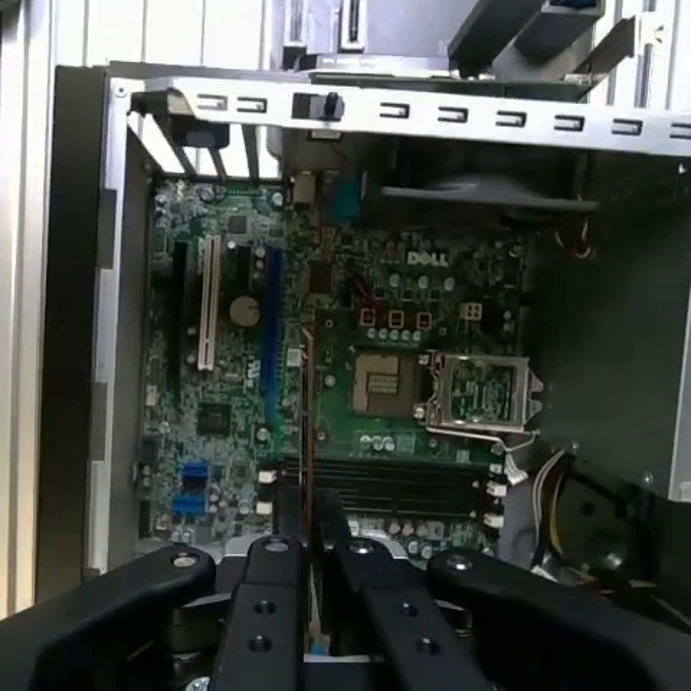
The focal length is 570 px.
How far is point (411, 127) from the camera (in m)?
0.213
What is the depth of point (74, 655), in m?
0.090
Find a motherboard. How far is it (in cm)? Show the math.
Position in the image: (311, 330)
Endpoints: (146, 357), (537, 383)
Size in pixels = √((537 − 146)² + (383 − 357)²) = 392 px
Real size ≈ 24.9 cm
Depth = focal length × real size / size in pixels = 570 × 24.9 / 392 = 36.2 cm
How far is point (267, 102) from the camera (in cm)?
21.3
